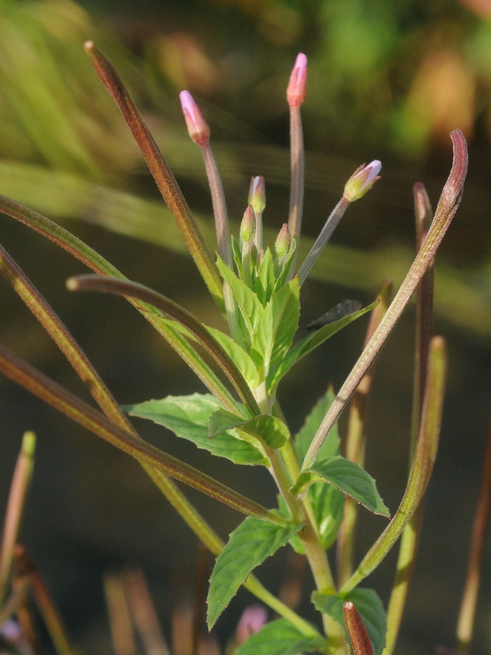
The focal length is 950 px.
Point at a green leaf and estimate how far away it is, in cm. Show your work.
Position in the image: (196, 425)
Edges: (128, 405), (265, 461)
Size in pixels = √((265 − 128)² + (461 − 405)²) = 148 px
Physical size ≈ 2.1 cm
Distance from the camera = focal length × physical size / size in pixels = 950 × 2.1 / 148 = 13.5 cm
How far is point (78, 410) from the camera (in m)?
0.105
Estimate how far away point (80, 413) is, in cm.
10.5
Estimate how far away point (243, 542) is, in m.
0.129
